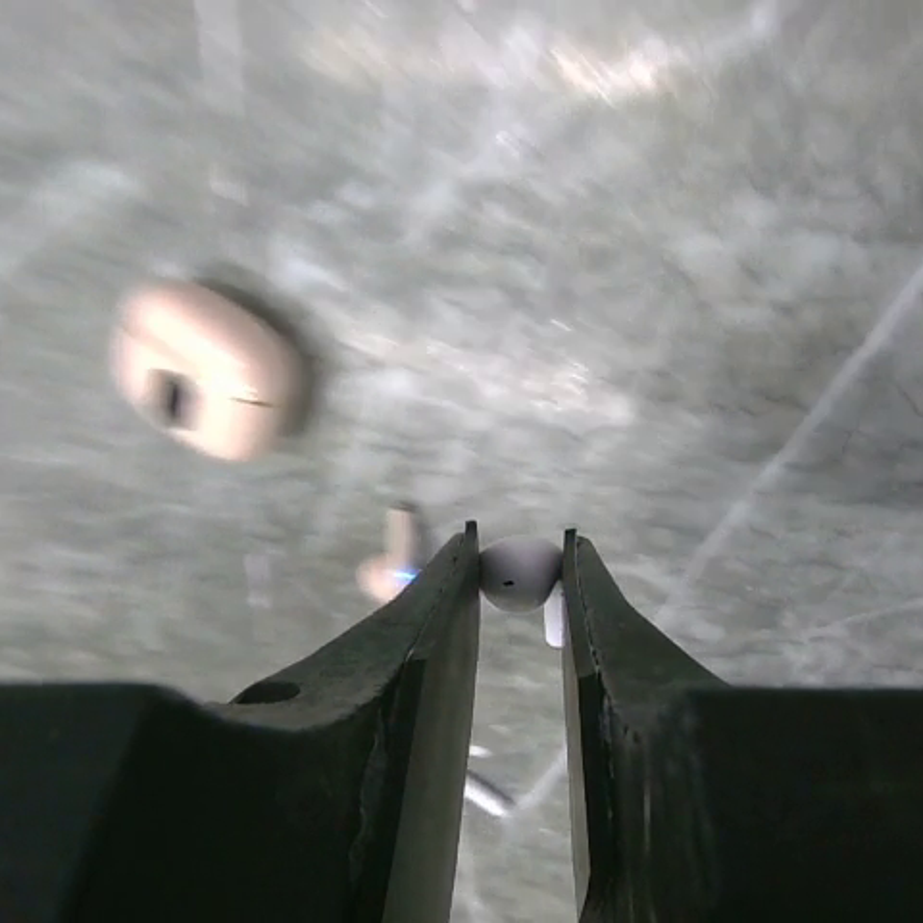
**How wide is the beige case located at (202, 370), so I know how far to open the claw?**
5.4 centimetres

